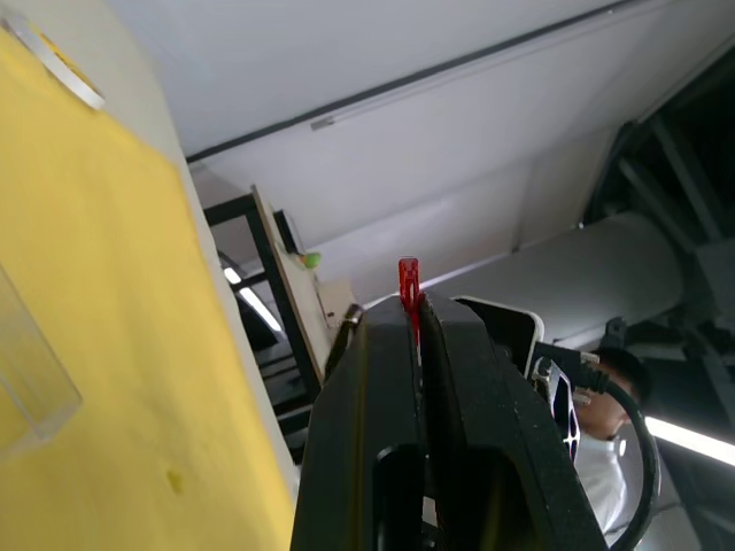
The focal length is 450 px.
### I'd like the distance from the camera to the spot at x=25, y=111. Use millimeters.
323 millimeters

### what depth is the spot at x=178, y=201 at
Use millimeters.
609 millimeters

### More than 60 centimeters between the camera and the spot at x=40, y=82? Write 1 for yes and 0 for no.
0

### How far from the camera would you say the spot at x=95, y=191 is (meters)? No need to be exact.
0.38 meters

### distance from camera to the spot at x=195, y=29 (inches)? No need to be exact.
36 inches

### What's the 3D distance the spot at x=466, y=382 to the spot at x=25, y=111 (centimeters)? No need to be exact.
39 centimeters

